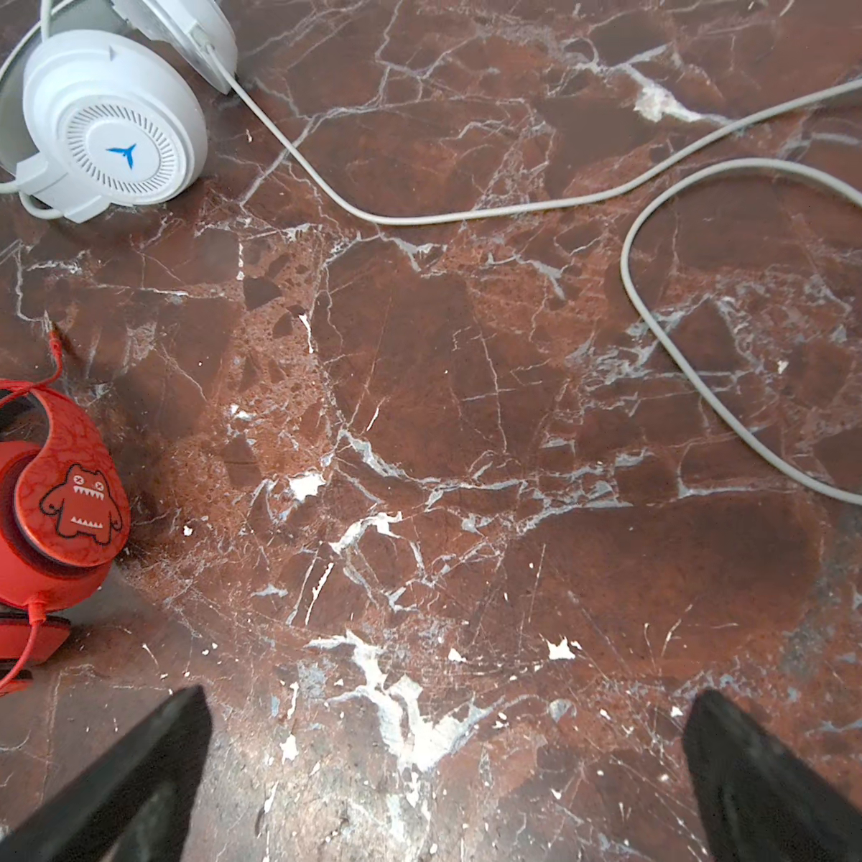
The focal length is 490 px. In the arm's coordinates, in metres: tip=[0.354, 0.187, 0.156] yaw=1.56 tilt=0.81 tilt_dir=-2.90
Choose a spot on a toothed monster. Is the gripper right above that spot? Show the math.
Toothed monster: at (78, 501)
Where the gripper would land: (513, 644)
Error right in the picture ≈ -0.213 m
Error up in the picture ≈ 0.066 m
Picture right, in the arm's axes = (cos(yaw), sin(yaw)) = (cos(1.56), sin(1.56)) = (0.011, 1.000)
Picture up, in the arm's axes = (-sin(yaw), cos(yaw)) = (-1.000, 0.011)
Move = error right * picture right + error up * picture up = -0.213 * (0.011, 1.000) + 0.066 * (-1.000, 0.011) = (-0.068, -0.212) m
Goal = tip + move = (0.354, 0.187) + (-0.068, -0.212) = (0.286, -0.025) m
Distance to move = sqrt((-0.068)^2 + (-0.212)^2) = 0.223 m
Lined up (within 0.02 m)? 0.223 >= 0.02, so no
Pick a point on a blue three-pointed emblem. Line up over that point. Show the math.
Blue three-pointed emblem: at (123, 152)
Where the gripper would land: (513, 644)
Error right in the picture ≈ -0.225 m
Error up in the picture ≈ 0.274 m
Picture right, in the arm's axes = (cos(yaw), sin(yaw)) = (cos(1.56), sin(1.56)) = (0.011, 1.000)
Picture up, in the arm's axes = (-sin(yaw), cos(yaw)) = (-1.000, 0.011)
Move = error right * picture right + error up * picture up = -0.225 * (0.011, 1.000) + 0.274 * (-1.000, 0.011) = (-0.276, -0.222) m
Goal = tip + move = (0.354, 0.187) + (-0.276, -0.222) = (0.078, -0.035) m
Distance to move = sqrt((-0.276)^2 + (-0.222)^2) = 0.354 m
Lined up before the move (within 0.02 m)? 0.354 >= 0.02, so no
